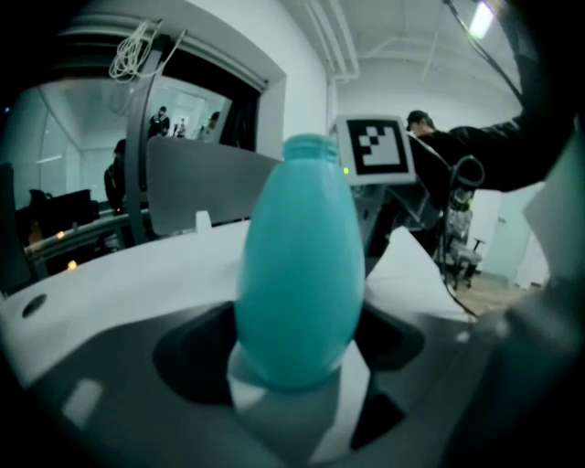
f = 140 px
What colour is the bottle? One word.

Teal

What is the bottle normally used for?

It is used to hold liquid.

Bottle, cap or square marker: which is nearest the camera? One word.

Bottle

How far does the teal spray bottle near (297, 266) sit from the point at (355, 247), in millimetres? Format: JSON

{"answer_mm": 32}

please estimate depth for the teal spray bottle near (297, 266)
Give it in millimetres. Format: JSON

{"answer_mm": 60}

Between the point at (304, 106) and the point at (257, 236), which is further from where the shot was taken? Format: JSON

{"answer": "point at (304, 106)"}

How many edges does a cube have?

12 edges

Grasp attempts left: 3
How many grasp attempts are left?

3 attempts

